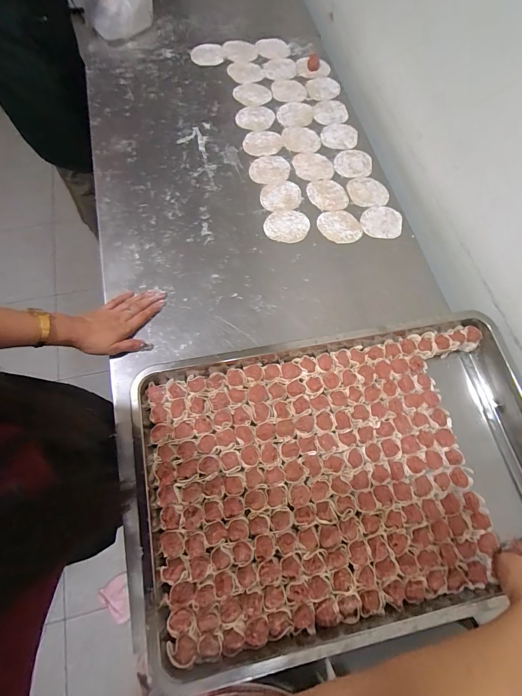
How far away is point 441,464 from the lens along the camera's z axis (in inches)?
19.49

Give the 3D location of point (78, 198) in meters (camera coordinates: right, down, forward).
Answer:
(-0.628, -0.516, 1.179)

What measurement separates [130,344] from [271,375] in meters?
0.23

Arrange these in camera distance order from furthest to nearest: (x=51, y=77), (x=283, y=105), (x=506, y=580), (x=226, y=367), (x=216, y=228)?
1. (x=51, y=77)
2. (x=283, y=105)
3. (x=216, y=228)
4. (x=226, y=367)
5. (x=506, y=580)

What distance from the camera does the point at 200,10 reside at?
969mm

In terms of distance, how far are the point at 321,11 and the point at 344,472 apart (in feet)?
3.79

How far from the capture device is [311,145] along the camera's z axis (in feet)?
2.47

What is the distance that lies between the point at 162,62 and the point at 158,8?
0.25 m

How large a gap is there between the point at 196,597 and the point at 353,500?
0.23 metres

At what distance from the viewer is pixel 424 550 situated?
1.481 feet

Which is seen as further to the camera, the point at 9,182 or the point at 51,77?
the point at 9,182

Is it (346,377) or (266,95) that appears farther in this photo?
(266,95)

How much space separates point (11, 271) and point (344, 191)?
192.0 cm

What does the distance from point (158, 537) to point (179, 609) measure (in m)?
0.08

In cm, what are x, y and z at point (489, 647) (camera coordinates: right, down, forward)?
(19.4, 25.4, 29.0)

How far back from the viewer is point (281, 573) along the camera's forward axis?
43.4 cm

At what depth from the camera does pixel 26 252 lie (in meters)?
1.83

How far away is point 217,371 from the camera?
1.764ft

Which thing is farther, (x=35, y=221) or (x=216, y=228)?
(x=35, y=221)

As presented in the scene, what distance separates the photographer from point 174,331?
23.16 inches

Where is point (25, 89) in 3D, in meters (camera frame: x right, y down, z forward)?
(-0.681, -0.747, 0.991)

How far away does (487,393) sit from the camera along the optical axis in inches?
23.05

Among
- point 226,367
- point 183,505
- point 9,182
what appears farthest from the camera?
point 9,182
